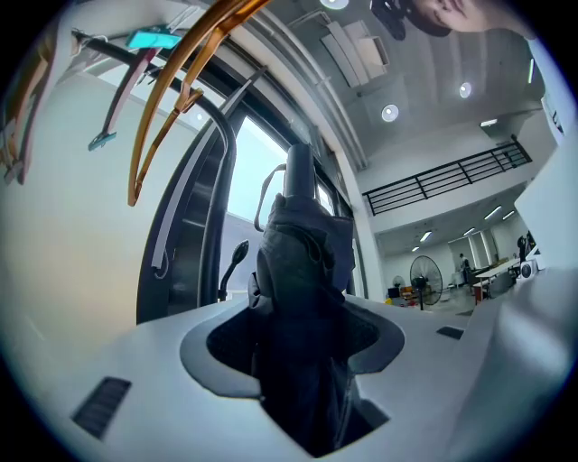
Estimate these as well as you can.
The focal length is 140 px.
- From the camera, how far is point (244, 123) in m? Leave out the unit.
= 0.76
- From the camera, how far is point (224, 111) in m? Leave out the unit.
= 0.52
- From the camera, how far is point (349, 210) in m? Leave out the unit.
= 2.41
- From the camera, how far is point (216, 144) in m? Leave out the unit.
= 0.54
